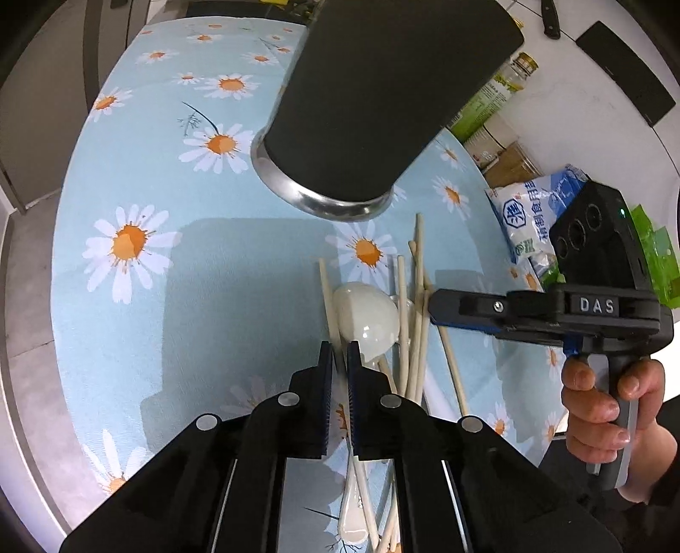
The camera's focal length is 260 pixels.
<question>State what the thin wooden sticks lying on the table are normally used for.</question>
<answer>They look like chopsticks, which are normally used for picking up and eating food.</answer>
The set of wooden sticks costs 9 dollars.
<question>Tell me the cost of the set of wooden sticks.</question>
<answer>9 dollars</answer>
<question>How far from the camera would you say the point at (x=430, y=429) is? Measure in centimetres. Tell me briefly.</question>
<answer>Depth: 6.4 cm.</answer>
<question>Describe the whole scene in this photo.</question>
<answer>A table with a light blue daisy-patterned cover holds a tall black cylinder with a silver rim, thin wooden sticks and white utensils. Dark gripper jaws reach in from the bottom, and a hand on the right holds another black gripper device marked DAS. Bottles, jars and plastic packages sit near the right edge of the table.</answer>
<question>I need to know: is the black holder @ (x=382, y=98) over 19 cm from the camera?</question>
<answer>No</answer>
